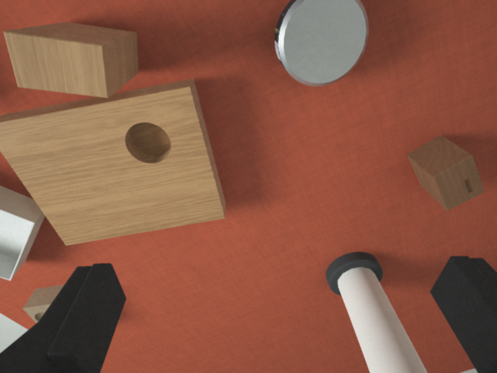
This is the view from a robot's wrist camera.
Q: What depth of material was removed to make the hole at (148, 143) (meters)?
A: 0.022
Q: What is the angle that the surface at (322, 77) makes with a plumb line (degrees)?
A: 90
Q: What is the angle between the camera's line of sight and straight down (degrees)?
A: 33
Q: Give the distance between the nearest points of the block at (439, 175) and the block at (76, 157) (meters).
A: 0.246
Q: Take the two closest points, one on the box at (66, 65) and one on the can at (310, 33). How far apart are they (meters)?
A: 0.136
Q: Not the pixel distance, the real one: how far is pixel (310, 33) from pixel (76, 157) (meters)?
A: 0.270
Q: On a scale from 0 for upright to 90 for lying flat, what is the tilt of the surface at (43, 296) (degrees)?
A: 0
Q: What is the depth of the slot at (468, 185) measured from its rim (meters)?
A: 0.003
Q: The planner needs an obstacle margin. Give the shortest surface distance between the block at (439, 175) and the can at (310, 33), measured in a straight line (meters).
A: 0.153
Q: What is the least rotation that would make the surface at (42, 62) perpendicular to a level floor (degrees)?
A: 90
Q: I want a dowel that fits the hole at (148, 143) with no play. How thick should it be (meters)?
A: 0.048
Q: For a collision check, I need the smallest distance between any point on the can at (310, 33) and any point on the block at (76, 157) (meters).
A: 0.091
